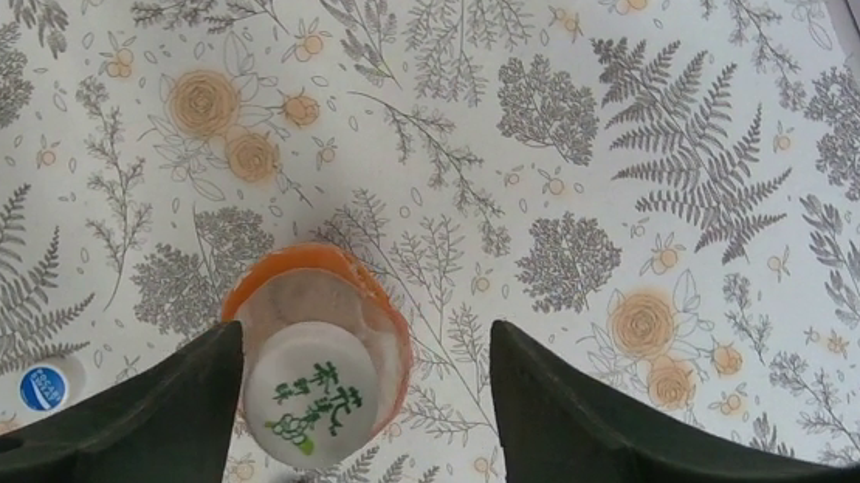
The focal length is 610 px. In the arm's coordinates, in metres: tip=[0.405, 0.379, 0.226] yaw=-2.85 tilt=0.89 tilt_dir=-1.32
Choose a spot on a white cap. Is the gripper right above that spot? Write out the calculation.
White cap: at (310, 389)
Spot straight below the gripper: (365, 335)
Gap right in the image ≈ -0.012 m
Gap up in the image ≈ -0.010 m
Image right, in the arm's axes = (cos(yaw), sin(yaw)) = (cos(-2.85), sin(-2.85)) = (-0.958, -0.287)
Image up, in the arm's axes = (-sin(yaw), cos(yaw)) = (0.287, -0.958)
Move = gap right × image right + gap up × image up = -0.012 × (-0.958, -0.287) + (-0.010) × (0.287, -0.958) = (0.009, 0.013) m
Target = tip + move = (0.405, 0.379) + (0.009, 0.013) = (0.414, 0.392) m
Length of the move = √(0.009² + 0.013²) = 0.016 m
Lined up (within 0.02 m)? 0.016 < 0.02, so yes
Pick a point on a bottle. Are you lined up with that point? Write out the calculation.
Bottle: at (327, 342)
Spot straight below the gripper: (365, 335)
Gap right in the image ≈ -0.009 m
Gap up in the image ≈ 0.001 m
Image right, in the arm's axes = (cos(yaw), sin(yaw)) = (cos(-2.85), sin(-2.85)) = (-0.958, -0.287)
Image up, in the arm's axes = (-sin(yaw), cos(yaw)) = (0.287, -0.958)
Move = gap right × image right + gap up × image up = -0.009 × (-0.958, -0.287) + 0.001 × (0.287, -0.958) = (0.009, 0.002) m
Target = tip + move = (0.405, 0.379) + (0.009, 0.002) = (0.414, 0.381) m
Length of the move = √(0.009² + 0.002²) = 0.009 m
Lined up (within 0.02 m)? 0.009 < 0.02, so yes
